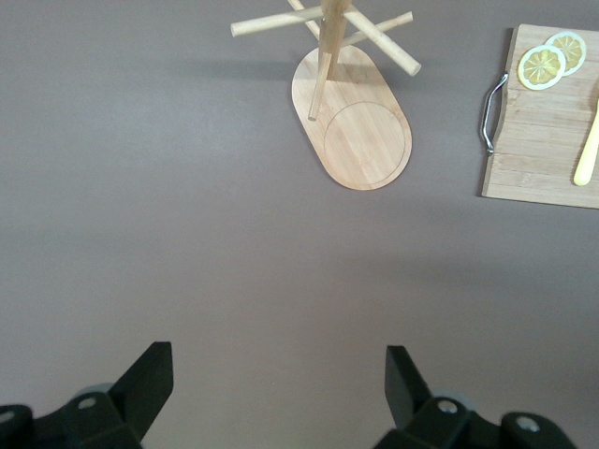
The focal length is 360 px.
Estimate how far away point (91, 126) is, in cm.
54.7
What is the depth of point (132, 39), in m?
0.523
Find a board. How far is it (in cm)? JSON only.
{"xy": [358, 135], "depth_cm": 53.2}
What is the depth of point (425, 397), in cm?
11.4
